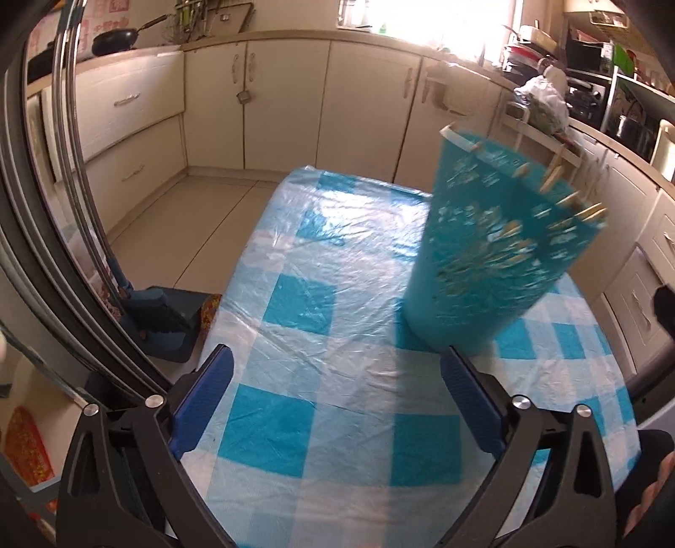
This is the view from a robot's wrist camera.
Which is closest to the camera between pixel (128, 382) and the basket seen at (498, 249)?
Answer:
The basket seen at (498, 249)
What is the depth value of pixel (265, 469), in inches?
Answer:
4.8 in
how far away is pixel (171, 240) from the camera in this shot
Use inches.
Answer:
35.2 in
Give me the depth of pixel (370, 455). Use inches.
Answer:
5.5 in
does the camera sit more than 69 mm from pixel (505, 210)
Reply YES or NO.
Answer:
YES
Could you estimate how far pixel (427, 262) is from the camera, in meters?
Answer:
0.181 m
